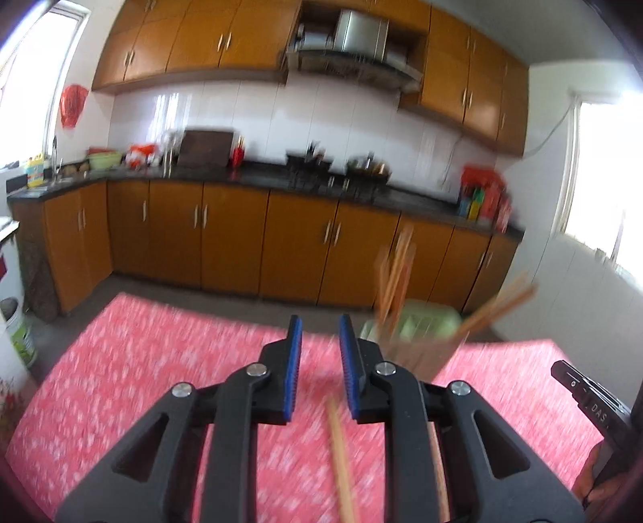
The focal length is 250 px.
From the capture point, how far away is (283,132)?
1607 millimetres

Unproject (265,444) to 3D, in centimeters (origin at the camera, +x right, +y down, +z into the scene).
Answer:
(-6.6, 21.5, 23.0)

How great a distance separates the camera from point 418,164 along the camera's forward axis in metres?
1.772

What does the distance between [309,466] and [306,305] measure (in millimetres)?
1384

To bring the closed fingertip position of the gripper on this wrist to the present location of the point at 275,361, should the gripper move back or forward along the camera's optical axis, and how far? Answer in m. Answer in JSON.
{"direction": "back", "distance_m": 0.046}

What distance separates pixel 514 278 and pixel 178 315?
215.9 centimetres

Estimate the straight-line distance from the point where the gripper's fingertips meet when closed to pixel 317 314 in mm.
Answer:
1440

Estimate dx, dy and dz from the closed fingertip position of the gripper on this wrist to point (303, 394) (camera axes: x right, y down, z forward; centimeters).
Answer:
(-2.5, 15.2, 18.5)

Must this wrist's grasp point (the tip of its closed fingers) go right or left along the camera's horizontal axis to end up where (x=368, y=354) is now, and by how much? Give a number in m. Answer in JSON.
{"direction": "right", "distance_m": 0.019}

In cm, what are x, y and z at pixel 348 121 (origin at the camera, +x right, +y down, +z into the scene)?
(20.6, -104.2, 160.9)

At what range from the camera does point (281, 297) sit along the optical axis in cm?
152.1

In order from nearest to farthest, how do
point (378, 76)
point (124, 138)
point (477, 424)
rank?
point (477, 424) → point (378, 76) → point (124, 138)

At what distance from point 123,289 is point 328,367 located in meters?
1.593

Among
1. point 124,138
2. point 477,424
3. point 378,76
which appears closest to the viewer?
point 477,424

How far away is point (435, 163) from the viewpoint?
177.4 cm

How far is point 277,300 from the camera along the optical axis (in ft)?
5.169

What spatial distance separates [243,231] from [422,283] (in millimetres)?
1194

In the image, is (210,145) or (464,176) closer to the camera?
(210,145)

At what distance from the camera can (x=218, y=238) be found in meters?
1.320

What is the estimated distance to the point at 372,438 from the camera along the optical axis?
0.260 m

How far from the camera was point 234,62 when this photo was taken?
3.492ft

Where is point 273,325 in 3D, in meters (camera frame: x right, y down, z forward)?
(-0.269, 0.357, 1.361)

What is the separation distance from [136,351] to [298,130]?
1.722 metres

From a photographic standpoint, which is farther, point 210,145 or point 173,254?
point 210,145

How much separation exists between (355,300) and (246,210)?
876mm

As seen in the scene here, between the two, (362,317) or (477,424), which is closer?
(477,424)

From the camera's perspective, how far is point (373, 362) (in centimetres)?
8.5
